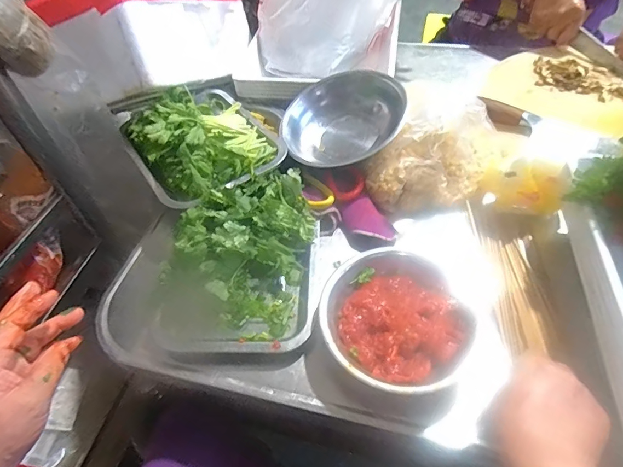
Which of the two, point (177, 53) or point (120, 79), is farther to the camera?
point (177, 53)

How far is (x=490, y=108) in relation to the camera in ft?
2.025

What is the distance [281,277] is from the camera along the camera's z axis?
0.507 metres

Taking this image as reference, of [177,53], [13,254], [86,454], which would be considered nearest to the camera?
[13,254]

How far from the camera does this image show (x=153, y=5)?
22.37 inches

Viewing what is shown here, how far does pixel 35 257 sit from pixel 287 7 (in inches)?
21.82

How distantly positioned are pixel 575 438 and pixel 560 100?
1.873 feet

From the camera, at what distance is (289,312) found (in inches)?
18.75

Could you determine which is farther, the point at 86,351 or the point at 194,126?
the point at 86,351

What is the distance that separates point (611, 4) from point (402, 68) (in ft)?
2.082

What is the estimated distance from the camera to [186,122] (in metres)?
0.552

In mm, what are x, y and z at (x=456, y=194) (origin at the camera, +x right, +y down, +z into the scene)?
(200, -53, 560)

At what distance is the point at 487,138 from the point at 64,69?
57.1cm

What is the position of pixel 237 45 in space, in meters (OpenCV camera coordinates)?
(-0.143, -0.367, 0.790)

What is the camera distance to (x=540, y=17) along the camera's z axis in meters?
0.763

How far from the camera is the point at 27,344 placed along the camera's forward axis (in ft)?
1.193

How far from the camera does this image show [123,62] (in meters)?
0.566

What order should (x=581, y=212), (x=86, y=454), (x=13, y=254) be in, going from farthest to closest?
(x=86, y=454)
(x=13, y=254)
(x=581, y=212)

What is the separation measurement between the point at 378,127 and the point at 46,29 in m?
0.432

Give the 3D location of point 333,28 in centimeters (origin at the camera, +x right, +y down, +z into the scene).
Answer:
(3.7, -34.8, 69.0)

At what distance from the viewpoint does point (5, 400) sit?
1.027ft

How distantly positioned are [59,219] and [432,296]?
54.2cm

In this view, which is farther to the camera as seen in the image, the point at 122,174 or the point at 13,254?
the point at 122,174
